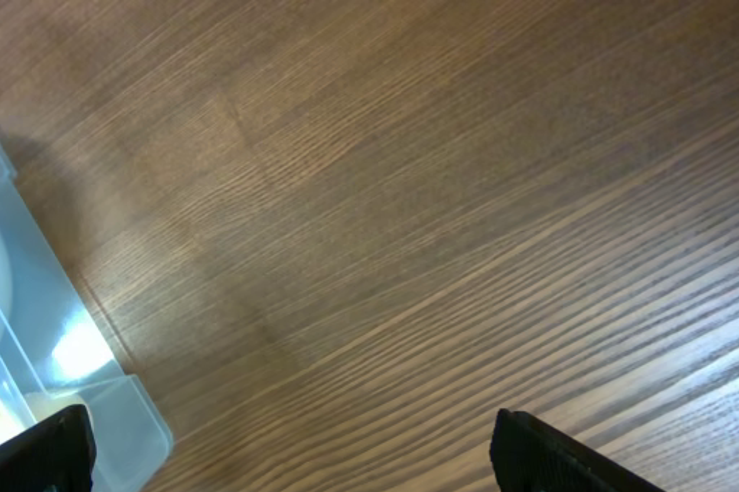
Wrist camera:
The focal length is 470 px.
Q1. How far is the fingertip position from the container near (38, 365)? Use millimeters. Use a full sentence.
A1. The gap from the gripper tips to the container is around 257 millimetres.

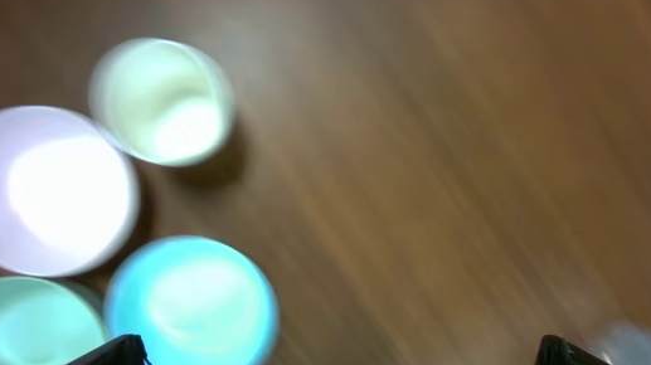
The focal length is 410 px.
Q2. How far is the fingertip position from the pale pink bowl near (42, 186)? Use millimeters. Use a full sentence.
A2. The gap from the gripper tips to the pale pink bowl near (42, 186) is around 339 millimetres.

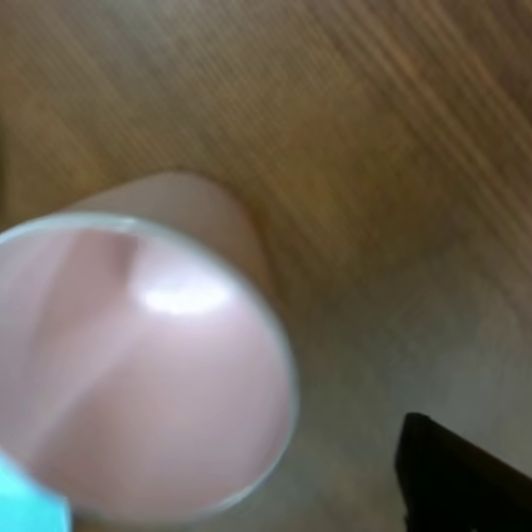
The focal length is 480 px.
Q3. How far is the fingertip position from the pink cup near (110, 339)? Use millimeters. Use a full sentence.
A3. The gap from the gripper tips to the pink cup near (110, 339) is around 72 millimetres.

